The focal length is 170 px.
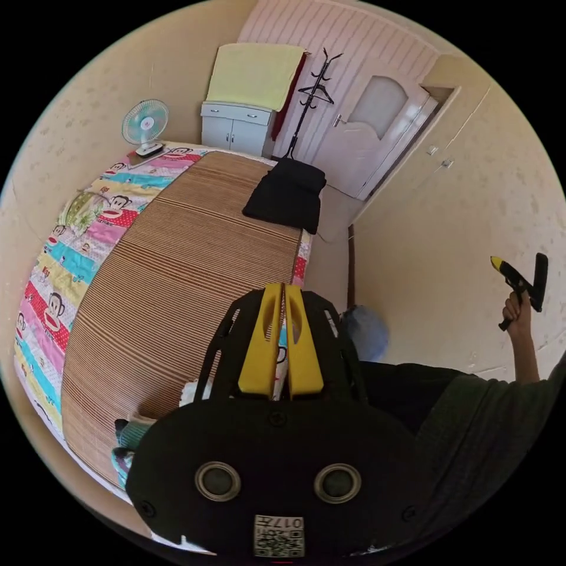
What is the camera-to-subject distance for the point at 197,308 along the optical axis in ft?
1.442

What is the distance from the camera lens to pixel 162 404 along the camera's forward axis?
0.301m

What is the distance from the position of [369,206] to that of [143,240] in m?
1.716

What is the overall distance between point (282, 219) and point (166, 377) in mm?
681

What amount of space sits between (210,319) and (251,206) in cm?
47.9

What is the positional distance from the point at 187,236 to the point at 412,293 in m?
1.083

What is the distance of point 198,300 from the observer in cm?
45.1

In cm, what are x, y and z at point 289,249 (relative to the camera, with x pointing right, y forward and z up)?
(1.9, 60.9, 14.5)

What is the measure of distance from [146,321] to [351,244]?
1.674m

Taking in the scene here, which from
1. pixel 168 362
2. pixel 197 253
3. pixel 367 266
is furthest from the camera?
pixel 367 266

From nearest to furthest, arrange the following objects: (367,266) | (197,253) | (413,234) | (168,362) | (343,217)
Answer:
(168,362) → (197,253) → (413,234) → (367,266) → (343,217)

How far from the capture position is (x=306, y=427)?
0.043m

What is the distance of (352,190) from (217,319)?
235.5 centimetres

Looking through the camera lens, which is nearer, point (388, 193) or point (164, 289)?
point (164, 289)

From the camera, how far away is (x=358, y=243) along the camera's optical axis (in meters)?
1.430

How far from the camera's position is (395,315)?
823mm

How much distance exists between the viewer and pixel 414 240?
78.1 cm

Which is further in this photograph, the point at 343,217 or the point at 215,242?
the point at 343,217

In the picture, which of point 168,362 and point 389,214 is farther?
point 389,214

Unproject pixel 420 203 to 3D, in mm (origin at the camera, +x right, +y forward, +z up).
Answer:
(846, 745, 529)

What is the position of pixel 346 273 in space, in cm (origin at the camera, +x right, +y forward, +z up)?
(55.1, 141.7, 13.1)

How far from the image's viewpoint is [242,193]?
668mm

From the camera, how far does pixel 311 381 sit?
0.063 m
